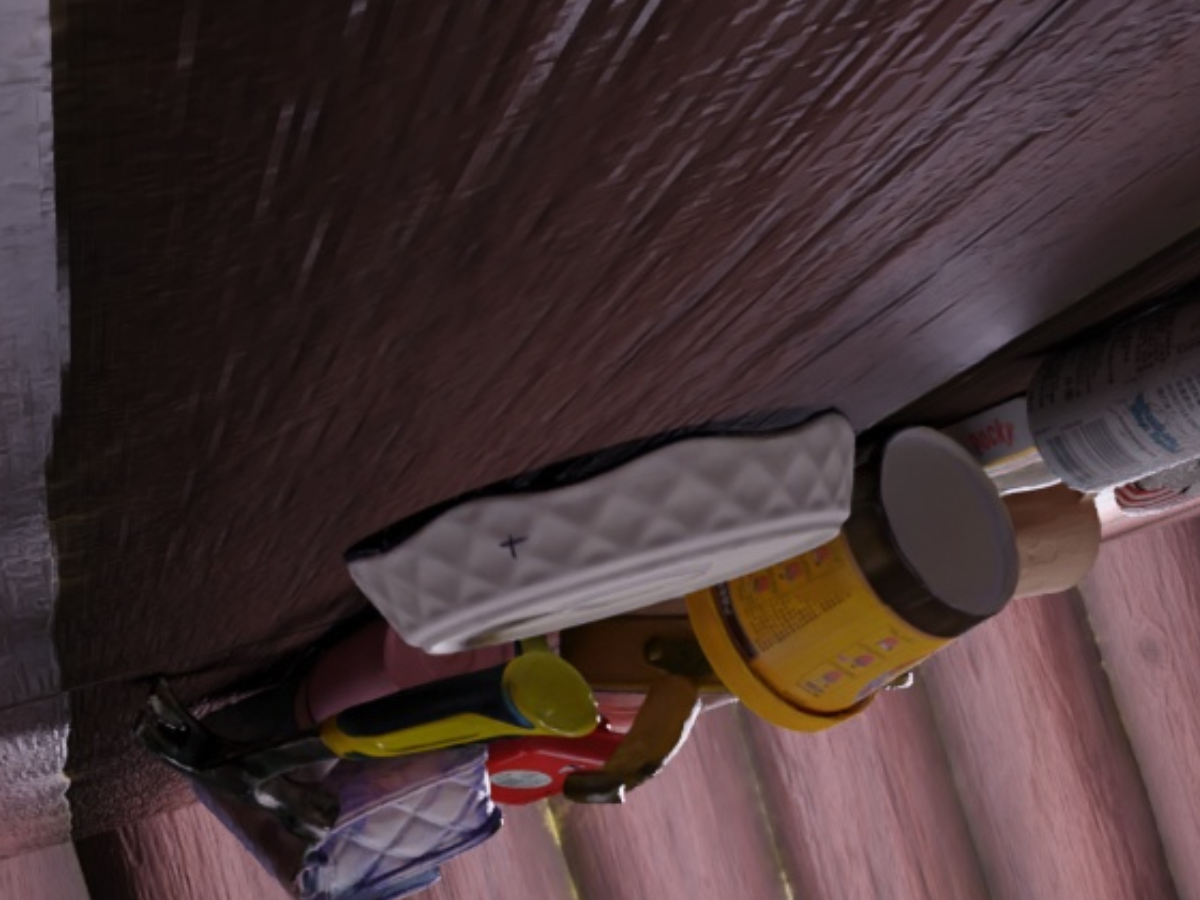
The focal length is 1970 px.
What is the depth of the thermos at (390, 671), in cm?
101.2
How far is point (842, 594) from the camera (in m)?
0.83
